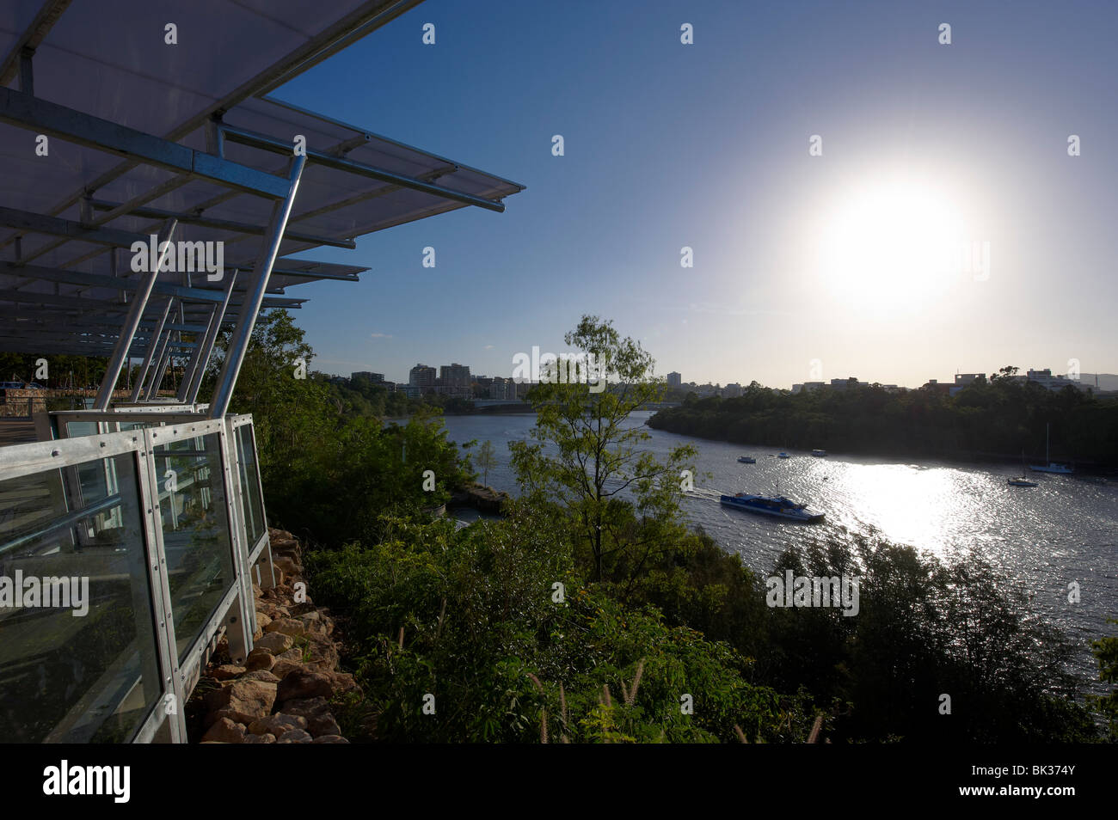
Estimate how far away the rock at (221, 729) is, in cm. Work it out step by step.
Edges: (205, 733), (246, 734)
True size ≈ 19.1 cm
Apparent size = sqrt((246 - 205)^2 + (734 - 733)^2) = 41 px
Focal length ≈ 520 px
Depth = focal length * true size / apparent size = 520 * 19.1 / 41 = 242.2 cm
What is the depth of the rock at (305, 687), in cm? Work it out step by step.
Edges: (277, 686), (332, 681)
True size ≈ 33.0 cm
Apparent size = sqrt((332 - 277)^2 + (686 - 681)^2) = 55 px
Depth = focal length * true size / apparent size = 520 * 33.0 / 55 = 312.0 cm
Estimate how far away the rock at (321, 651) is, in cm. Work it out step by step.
Edges: (320, 633), (321, 669)
True size ≈ 27.7 cm
Apparent size = sqrt((321 - 320)^2 + (669 - 633)^2) = 36 px
Depth = focal length * true size / apparent size = 520 * 27.7 / 36 = 400.1 cm
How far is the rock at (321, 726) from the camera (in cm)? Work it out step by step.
Edges: (306, 728), (340, 728)
True size ≈ 18.5 cm
Apparent size = 340 - 306 = 34 px
Depth = focal length * true size / apparent size = 520 * 18.5 / 34 = 282.9 cm
